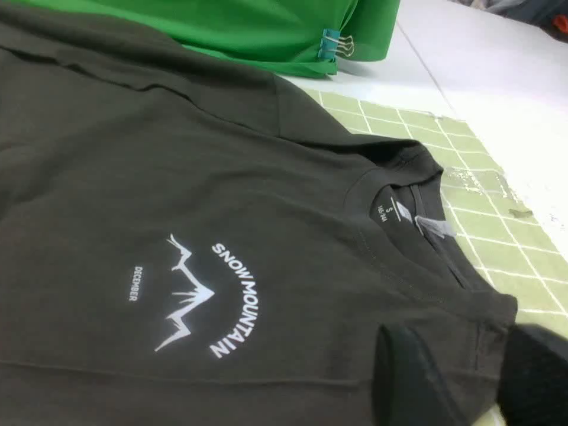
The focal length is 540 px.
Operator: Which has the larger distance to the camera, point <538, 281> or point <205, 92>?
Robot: point <205, 92>
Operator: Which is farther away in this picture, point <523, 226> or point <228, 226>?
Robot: point <523, 226>
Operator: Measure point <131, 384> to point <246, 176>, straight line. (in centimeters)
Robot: 21.8
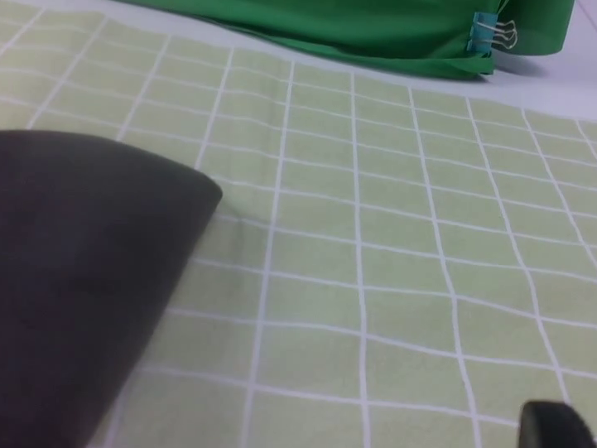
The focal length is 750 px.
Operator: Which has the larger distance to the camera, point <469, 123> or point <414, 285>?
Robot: point <469, 123>
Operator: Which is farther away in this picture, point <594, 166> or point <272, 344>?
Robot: point <594, 166>
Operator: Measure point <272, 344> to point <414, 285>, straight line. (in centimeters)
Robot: 9.5
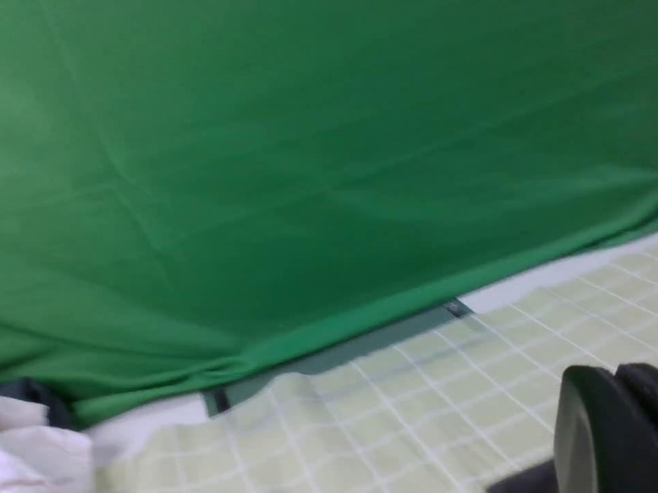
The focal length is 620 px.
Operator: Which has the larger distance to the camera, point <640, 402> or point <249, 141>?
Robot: point <249, 141>
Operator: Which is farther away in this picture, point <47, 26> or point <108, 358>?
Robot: point <108, 358>
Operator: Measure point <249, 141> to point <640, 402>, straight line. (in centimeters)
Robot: 52.4
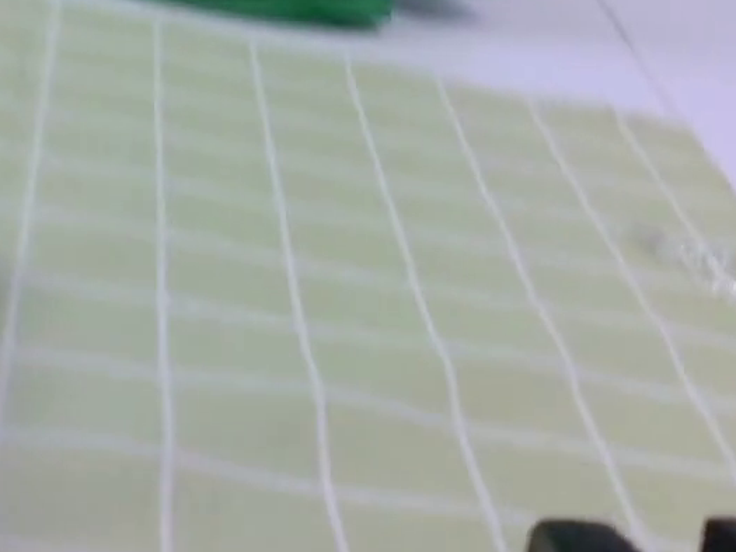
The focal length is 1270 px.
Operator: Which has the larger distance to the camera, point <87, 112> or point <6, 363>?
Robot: point <87, 112>
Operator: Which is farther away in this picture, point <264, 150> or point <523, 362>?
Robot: point <264, 150>
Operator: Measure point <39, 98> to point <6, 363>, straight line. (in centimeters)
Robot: 18.3
